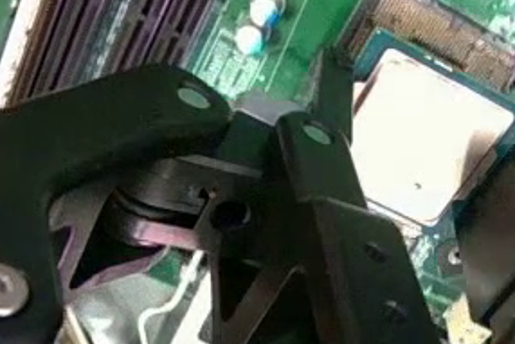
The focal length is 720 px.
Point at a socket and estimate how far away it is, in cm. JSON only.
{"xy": [442, 33], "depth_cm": 16.3}
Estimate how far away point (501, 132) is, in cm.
14.9
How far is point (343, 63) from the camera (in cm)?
14.5
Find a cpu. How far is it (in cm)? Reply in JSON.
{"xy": [424, 125], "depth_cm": 14.8}
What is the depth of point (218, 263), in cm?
11.0
